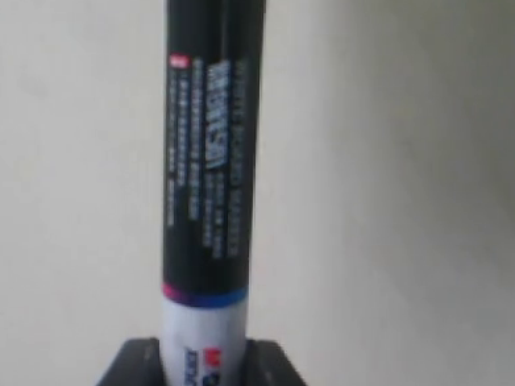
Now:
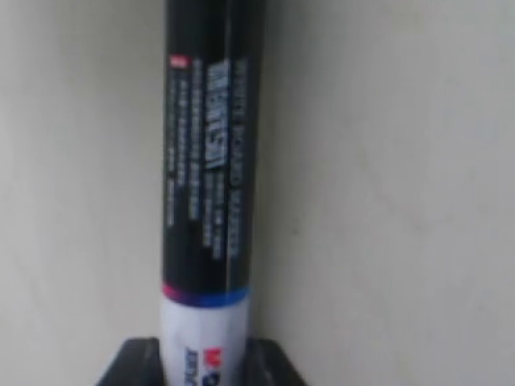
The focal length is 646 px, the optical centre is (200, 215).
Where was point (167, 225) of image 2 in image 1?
moved
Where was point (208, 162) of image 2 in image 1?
moved
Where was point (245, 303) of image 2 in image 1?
moved
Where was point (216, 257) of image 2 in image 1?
moved
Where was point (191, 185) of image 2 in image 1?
moved
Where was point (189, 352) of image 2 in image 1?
moved
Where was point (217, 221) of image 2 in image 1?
moved
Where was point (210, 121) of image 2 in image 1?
moved
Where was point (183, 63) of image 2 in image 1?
moved
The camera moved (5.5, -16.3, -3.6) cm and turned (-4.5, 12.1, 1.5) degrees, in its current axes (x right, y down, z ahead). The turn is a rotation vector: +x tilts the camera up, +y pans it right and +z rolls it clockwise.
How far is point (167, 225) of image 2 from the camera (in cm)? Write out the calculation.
Same point in image 1: it moved, so can't triangulate
Estimated depth ≈ 9.2 cm
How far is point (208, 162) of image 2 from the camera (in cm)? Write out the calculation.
Same point in image 1: it moved, so can't triangulate
Estimated depth ≈ 8.4 cm
